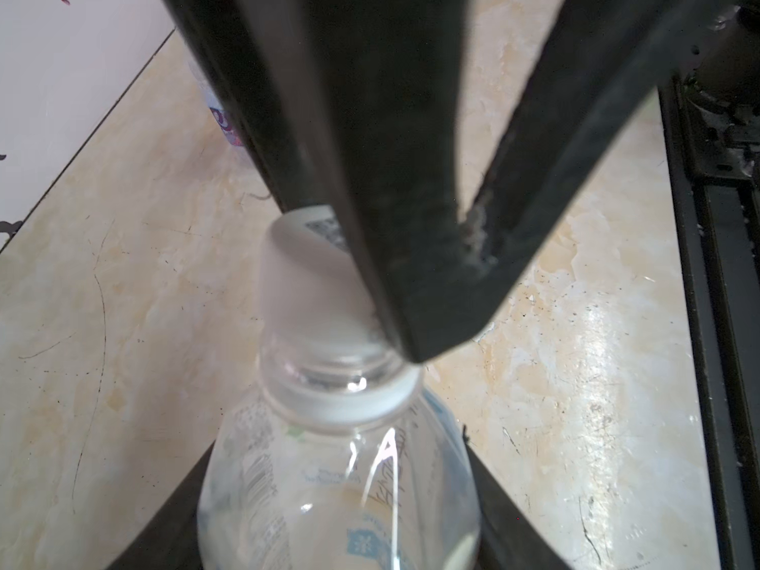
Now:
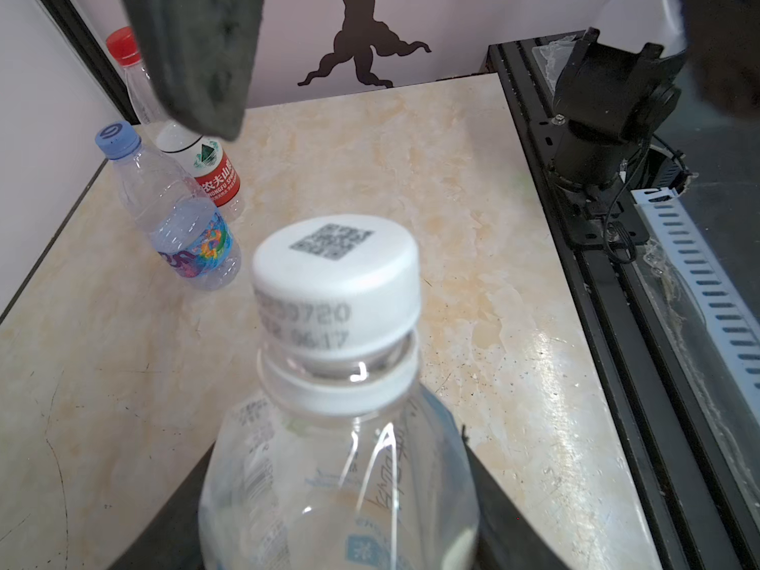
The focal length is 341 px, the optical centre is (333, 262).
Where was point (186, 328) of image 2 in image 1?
[230, 200]
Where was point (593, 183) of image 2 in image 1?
[747, 104]
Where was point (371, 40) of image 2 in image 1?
out of view
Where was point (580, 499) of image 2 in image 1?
[631, 444]
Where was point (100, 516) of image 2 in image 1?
[133, 347]
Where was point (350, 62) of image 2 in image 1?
out of view
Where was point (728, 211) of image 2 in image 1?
out of view
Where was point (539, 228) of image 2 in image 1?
[653, 153]
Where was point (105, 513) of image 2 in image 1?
[137, 346]
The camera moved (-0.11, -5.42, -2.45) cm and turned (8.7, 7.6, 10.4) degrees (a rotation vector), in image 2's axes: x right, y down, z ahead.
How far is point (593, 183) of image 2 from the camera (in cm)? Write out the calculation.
Same point in image 1: (747, 104)
Lens distortion: small, but non-square pixels can throw off triangulation
Estimated depth ≈ 37.4 cm
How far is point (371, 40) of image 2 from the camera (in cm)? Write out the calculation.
Same point in image 1: out of view, so can't triangulate
Estimated depth ≈ 61.4 cm
